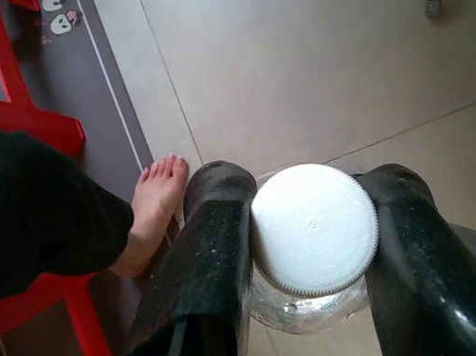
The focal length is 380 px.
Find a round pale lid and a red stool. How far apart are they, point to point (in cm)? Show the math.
Round pale lid: pixel (314, 217), depth ≈ 7.8 cm
Red stool: pixel (4, 314), depth ≈ 48.9 cm
Gap across the image ≈ 41.1 cm
Depth gap = 48.9 - 7.8 = 41.1 cm
Straight-line distance = sqrt(gap across the image^2 + depth gap^2) = sqrt(41.1^2 + 41.1^2) = 58.1 cm
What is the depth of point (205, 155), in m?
0.688
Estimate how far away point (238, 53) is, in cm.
68.1
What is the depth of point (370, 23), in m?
0.644
